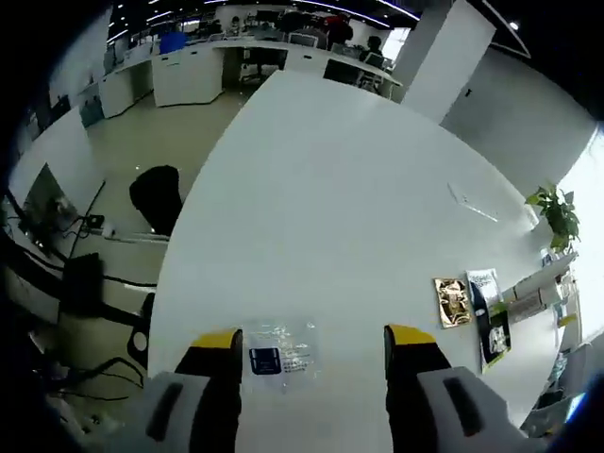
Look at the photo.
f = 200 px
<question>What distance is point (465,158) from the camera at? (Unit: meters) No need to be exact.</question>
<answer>Somewhere near 0.55 m.</answer>
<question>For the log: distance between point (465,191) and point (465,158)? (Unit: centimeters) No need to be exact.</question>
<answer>I get 34 cm.</answer>
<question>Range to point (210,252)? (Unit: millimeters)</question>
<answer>Maybe 165 mm.</answer>
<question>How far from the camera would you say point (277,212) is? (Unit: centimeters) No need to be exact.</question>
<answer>Maybe 20 cm.</answer>
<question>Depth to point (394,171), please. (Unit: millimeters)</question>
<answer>It's 305 mm away.</answer>
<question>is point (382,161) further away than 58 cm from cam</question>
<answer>no</answer>
